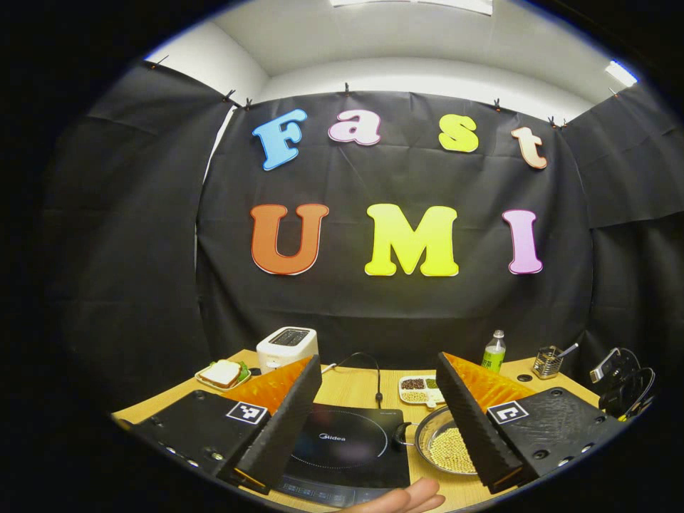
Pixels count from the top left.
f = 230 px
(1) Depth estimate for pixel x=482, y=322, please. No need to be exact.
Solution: Roughly 0.68 m.
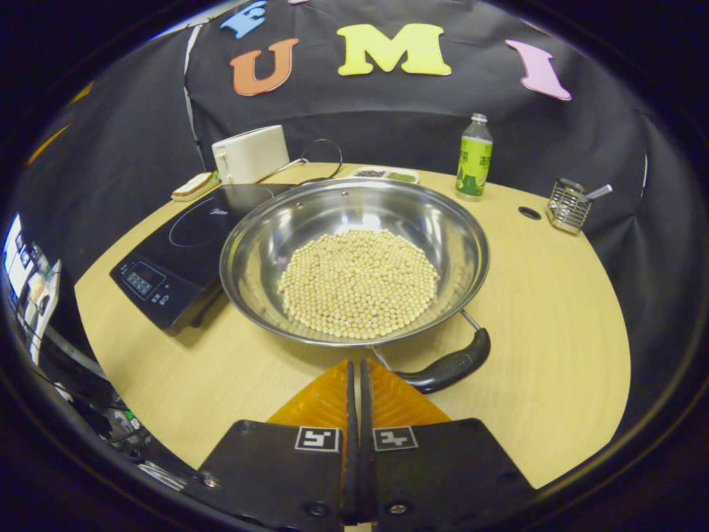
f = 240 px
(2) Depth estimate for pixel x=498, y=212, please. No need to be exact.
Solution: Roughly 0.41 m.
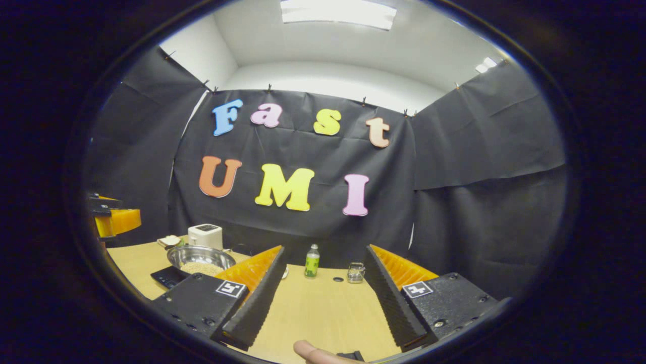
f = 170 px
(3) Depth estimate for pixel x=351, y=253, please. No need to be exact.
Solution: Roughly 0.98 m.
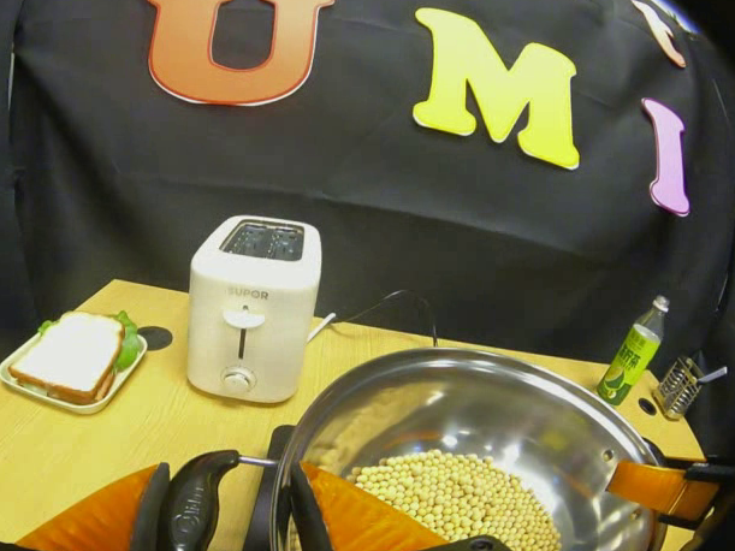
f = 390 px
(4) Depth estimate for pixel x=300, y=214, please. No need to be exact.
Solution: Roughly 0.61 m.
